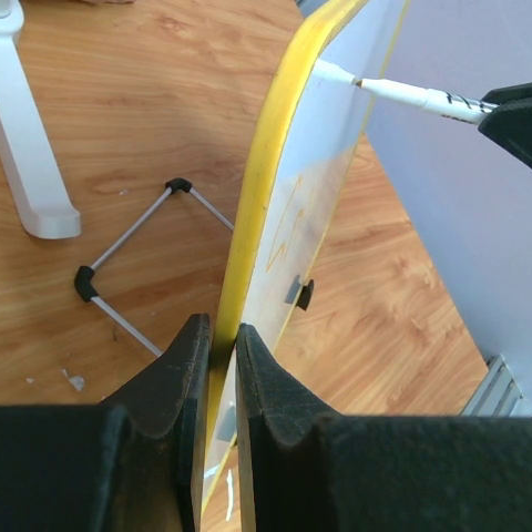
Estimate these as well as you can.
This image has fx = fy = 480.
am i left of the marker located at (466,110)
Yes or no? Yes
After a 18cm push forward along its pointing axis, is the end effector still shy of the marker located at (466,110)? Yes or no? No
